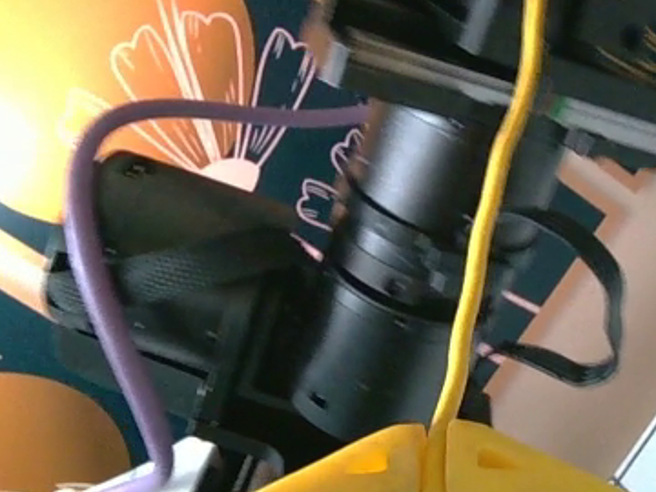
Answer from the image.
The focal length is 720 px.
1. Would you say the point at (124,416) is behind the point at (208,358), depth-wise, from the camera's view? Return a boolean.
true
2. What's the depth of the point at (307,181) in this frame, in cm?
62.8 cm
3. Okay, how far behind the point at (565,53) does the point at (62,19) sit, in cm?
43.7 cm
